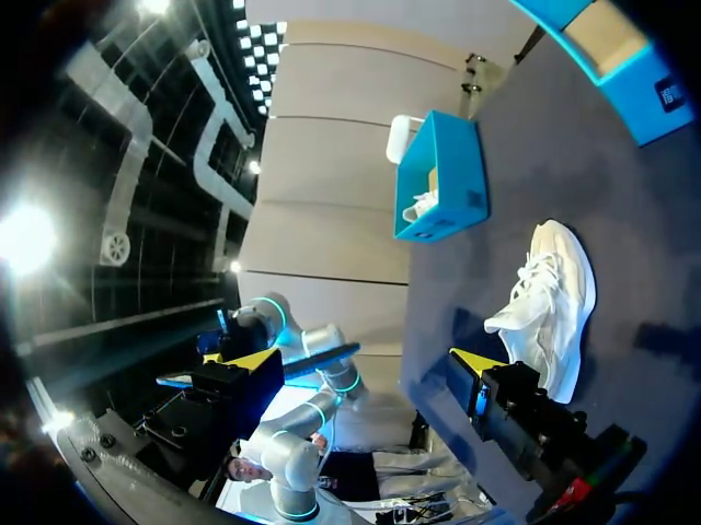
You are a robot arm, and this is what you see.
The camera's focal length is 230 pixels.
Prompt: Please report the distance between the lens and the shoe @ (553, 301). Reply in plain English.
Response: The depth is 21.2 centimetres.

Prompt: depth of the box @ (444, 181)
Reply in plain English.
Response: 47.7 centimetres.

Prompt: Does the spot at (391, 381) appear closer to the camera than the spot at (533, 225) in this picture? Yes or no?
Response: No

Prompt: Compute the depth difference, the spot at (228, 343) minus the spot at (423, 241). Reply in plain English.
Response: Estimated -52.1 centimetres.

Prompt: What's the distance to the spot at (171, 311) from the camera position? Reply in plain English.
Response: Looks like 401.8 centimetres.

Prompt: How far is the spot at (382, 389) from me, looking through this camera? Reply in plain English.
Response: Estimated at 204.0 centimetres.

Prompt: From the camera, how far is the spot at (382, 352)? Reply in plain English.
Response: I'd estimate 206.0 centimetres.

